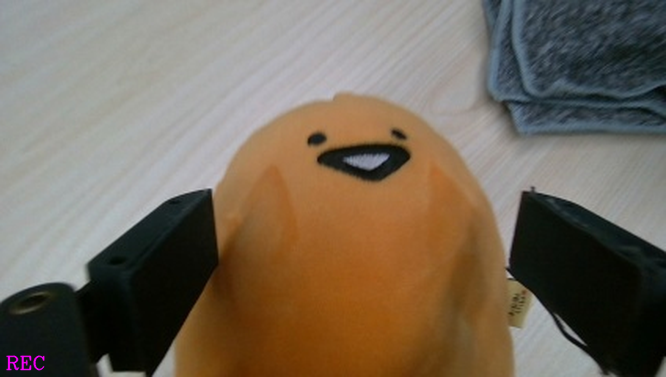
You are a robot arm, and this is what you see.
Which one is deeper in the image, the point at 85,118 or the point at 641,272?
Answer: The point at 85,118
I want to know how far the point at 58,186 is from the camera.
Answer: 21.4 cm
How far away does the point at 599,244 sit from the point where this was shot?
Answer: 7.0 cm
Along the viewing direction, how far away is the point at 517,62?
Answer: 21.6 cm
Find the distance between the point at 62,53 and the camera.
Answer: 25.1 cm
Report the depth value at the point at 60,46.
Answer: 25.3 cm
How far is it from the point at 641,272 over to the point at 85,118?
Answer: 28.8 cm
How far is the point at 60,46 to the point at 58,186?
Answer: 11.6 cm
